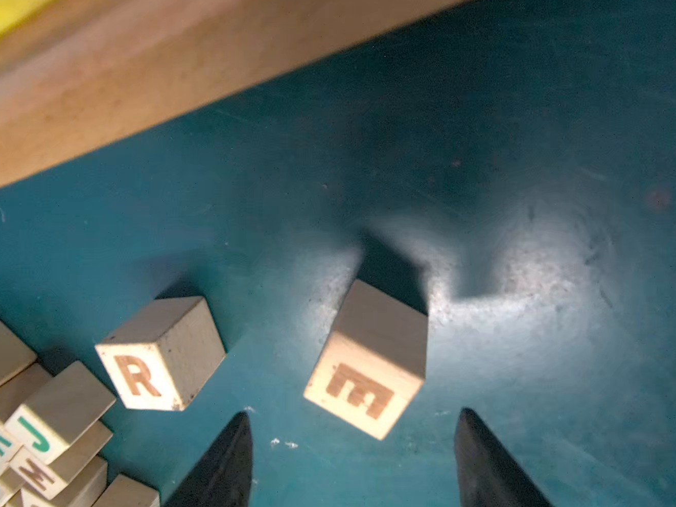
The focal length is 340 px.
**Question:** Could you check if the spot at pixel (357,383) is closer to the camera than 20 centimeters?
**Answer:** Yes

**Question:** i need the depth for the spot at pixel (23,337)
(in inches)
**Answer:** 7.8 inches

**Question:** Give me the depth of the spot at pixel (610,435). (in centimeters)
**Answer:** 12.5 centimeters

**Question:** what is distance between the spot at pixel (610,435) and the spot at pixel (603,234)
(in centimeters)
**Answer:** 7.4 centimeters

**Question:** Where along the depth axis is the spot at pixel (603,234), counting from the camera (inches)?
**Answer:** 4.0 inches

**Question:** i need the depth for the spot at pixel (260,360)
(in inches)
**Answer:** 6.2 inches

